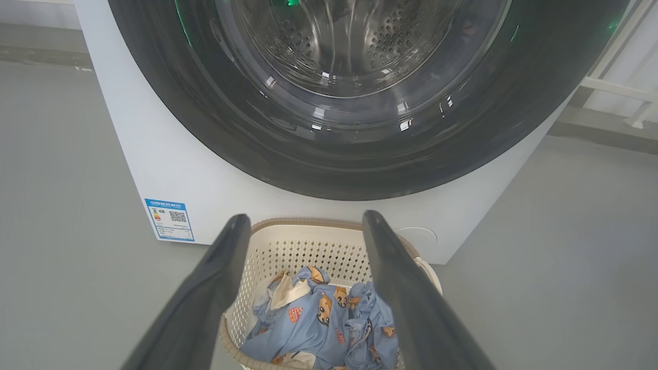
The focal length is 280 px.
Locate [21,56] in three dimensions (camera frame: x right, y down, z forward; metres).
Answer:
(-1.127, -0.469, 0.919)

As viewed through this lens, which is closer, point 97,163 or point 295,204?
point 295,204

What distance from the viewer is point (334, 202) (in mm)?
463

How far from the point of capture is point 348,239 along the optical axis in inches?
19.47

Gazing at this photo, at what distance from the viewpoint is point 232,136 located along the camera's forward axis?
0.34 metres

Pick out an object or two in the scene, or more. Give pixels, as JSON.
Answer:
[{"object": "steel drum", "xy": [349, 25]}]

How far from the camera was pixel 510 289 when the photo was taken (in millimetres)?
601

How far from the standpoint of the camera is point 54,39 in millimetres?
959

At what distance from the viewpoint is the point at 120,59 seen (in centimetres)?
30.1

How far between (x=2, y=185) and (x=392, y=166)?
80.5cm

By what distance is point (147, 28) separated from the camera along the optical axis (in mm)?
256

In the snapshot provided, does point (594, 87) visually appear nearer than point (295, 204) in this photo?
No

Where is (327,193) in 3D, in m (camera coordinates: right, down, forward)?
(-0.002, 0.013, 0.398)

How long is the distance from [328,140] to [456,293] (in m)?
0.42

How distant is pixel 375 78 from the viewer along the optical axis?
1.232 feet

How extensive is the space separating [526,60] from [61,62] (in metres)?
1.41

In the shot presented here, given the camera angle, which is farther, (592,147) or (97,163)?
(592,147)

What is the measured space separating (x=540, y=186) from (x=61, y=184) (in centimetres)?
128.6
